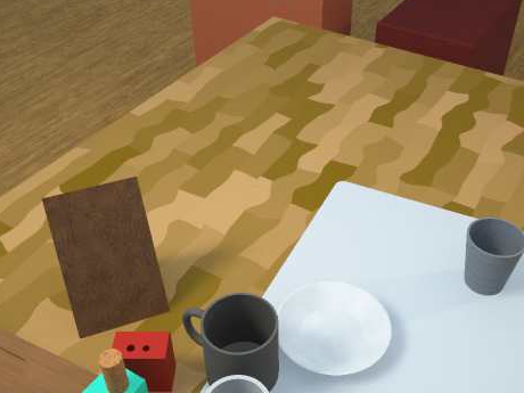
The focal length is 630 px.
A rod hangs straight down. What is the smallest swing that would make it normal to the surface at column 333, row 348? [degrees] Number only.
0
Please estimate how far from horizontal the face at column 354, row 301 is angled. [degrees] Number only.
32
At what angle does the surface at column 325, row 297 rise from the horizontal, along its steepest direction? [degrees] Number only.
32
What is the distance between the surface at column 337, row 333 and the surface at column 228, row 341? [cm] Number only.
14
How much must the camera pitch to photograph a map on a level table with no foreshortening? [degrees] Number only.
50
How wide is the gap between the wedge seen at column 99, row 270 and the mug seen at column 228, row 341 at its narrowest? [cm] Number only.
7
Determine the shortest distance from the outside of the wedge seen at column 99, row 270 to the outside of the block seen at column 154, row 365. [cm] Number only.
6
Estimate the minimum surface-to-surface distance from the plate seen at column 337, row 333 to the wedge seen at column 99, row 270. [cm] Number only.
14
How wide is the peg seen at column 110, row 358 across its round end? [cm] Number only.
2
